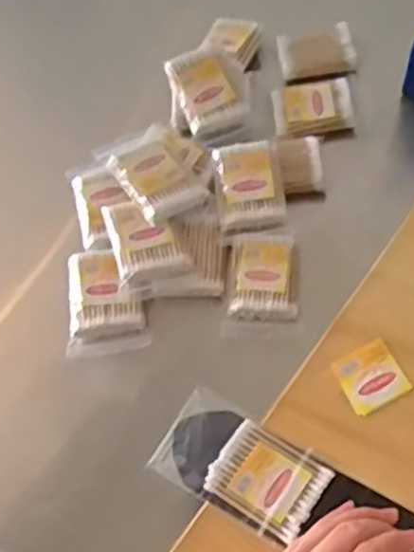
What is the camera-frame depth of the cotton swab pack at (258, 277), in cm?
60.0
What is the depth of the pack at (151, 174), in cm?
61.8
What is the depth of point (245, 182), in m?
0.614
